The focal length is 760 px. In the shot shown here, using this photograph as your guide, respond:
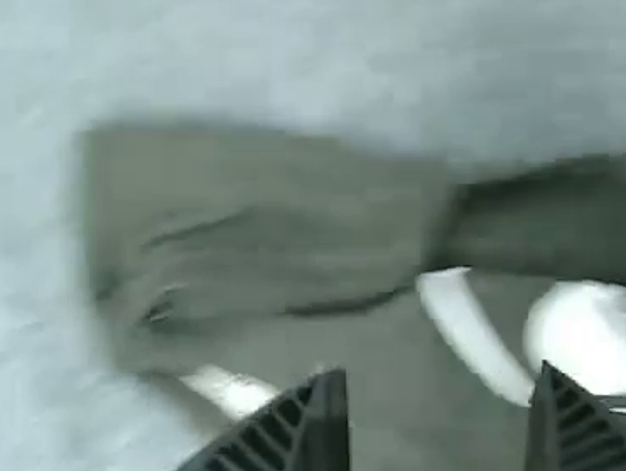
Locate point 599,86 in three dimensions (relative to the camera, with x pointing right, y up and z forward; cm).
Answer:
(10.2, 5.3, 26.5)

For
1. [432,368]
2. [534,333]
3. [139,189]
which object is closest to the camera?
[534,333]

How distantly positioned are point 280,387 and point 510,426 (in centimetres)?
8.1

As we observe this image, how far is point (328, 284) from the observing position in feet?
0.895

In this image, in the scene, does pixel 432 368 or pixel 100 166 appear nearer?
pixel 432 368

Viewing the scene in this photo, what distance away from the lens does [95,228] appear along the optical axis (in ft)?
0.955

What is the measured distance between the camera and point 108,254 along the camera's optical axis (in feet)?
0.948

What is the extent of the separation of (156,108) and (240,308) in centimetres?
8.2

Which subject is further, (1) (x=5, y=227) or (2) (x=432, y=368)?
(1) (x=5, y=227)

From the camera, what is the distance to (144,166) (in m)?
0.292

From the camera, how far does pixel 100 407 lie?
11.05 inches

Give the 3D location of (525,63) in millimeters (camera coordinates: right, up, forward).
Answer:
(76, 62, 271)

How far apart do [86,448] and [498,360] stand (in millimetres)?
149

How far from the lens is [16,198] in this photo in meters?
0.298

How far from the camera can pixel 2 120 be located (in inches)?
11.97

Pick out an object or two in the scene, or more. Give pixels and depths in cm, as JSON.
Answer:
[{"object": "shirt", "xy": [361, 249], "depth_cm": 27.2}]

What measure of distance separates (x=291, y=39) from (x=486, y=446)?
164mm

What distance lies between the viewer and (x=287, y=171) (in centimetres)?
28.2
